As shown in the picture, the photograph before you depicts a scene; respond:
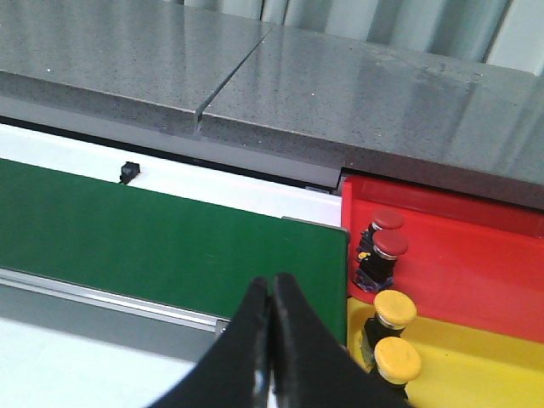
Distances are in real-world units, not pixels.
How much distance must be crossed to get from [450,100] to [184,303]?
0.659 m

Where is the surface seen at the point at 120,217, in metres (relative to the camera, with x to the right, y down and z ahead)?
(-0.155, 0.024, 0.436)

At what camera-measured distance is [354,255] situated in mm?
532

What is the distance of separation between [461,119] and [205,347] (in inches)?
22.67

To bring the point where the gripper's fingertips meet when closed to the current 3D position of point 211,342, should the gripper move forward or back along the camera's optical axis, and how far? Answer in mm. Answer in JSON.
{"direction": "forward", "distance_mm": 277}

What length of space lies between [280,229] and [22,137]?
1.560 feet

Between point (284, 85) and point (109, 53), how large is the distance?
319 millimetres

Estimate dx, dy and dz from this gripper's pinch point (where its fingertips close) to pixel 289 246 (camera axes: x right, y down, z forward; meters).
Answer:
(0.018, 0.022, 0.319)

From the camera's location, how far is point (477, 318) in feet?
1.548

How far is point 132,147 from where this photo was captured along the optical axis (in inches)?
26.68

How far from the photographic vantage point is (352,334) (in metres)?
0.431

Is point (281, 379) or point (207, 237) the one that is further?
point (207, 237)

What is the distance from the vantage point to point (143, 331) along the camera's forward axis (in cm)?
41.1

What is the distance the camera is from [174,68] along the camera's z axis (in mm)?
734

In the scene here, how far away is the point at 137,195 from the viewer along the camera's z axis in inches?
18.48

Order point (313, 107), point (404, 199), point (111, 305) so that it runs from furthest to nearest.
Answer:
1. point (313, 107)
2. point (404, 199)
3. point (111, 305)

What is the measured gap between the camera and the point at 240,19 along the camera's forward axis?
1086 mm

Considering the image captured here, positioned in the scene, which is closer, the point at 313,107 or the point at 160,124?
the point at 160,124

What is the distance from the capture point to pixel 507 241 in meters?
0.601

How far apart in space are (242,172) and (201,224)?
0.234 metres

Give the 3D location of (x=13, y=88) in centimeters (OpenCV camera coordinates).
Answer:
(-39.3, -16.2, 64.8)

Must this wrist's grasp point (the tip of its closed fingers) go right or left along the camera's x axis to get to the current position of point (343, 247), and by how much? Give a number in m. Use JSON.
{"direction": "right", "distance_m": 0.076}

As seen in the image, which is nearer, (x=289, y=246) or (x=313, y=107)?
(x=289, y=246)

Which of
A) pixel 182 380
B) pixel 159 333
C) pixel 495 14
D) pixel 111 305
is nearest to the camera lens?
pixel 182 380

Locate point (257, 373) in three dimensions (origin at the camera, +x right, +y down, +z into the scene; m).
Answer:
(-0.002, 0.030, 0.070)

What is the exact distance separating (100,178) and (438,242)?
486 millimetres

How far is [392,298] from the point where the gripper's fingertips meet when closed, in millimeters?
294
